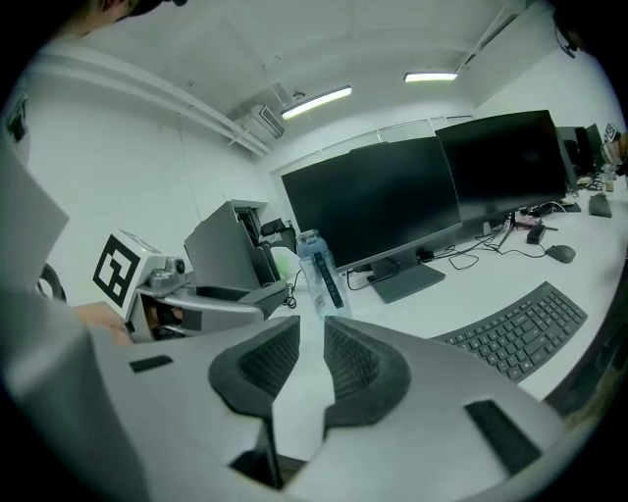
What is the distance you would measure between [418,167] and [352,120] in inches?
118.60

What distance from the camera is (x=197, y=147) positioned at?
4.905 feet

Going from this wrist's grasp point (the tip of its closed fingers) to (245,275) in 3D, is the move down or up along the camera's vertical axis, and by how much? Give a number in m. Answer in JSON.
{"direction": "down", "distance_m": 0.042}

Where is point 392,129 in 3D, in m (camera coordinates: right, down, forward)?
(1.522, -2.248, 2.205)

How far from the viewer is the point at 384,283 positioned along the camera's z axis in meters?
0.460

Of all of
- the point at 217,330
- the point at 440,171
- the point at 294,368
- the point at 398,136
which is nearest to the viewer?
the point at 217,330

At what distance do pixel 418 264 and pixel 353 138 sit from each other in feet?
9.581

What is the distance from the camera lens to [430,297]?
318 mm

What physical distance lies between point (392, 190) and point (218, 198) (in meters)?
2.108

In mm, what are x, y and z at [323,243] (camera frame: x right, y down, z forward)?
(21, -7, 325)

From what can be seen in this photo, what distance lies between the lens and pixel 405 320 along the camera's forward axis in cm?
29.1

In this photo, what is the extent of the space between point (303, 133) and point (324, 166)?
3052 millimetres

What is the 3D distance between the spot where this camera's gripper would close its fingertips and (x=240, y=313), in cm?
5.9

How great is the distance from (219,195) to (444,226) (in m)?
2.316

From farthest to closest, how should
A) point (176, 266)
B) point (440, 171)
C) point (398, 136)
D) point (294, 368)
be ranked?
1. point (398, 136)
2. point (440, 171)
3. point (294, 368)
4. point (176, 266)

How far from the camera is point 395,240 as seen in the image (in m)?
0.407

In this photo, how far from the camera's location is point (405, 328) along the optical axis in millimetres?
266

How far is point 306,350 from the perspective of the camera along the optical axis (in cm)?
31.0

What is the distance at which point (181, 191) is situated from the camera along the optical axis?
1226 mm

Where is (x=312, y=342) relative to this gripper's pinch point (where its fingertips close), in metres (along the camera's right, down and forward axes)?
(0.004, 0.187, 0.226)

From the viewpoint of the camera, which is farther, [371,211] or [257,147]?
[257,147]

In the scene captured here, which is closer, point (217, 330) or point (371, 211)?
point (217, 330)

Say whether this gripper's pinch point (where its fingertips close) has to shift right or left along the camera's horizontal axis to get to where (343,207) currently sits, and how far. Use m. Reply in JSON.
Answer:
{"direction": "right", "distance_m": 0.090}

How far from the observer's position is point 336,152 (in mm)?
2566

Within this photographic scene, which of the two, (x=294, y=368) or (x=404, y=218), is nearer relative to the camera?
(x=294, y=368)

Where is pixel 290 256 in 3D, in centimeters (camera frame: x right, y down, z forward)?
(-14.8, 6.3, 95.1)

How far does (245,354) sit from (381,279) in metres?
0.511
